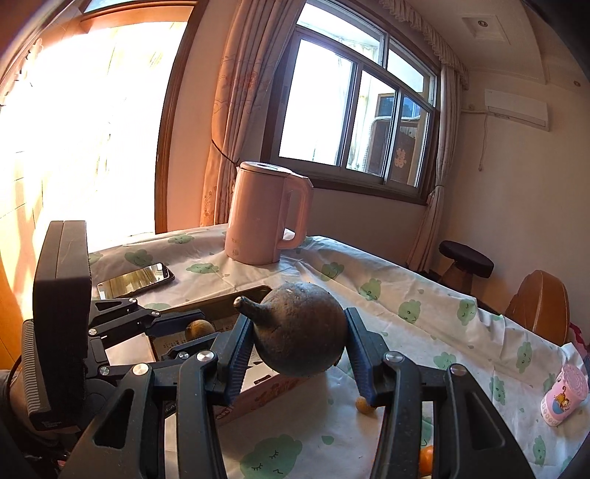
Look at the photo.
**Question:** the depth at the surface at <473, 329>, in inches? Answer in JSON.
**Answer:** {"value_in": 12.4}

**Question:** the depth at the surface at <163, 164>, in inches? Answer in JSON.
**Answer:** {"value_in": 35.4}

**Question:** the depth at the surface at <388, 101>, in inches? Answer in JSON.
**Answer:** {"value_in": 59.1}

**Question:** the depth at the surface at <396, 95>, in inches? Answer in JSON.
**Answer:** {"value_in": 57.9}

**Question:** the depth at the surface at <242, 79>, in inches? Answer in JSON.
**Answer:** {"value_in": 31.3}

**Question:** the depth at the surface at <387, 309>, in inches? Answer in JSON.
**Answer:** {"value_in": 16.3}

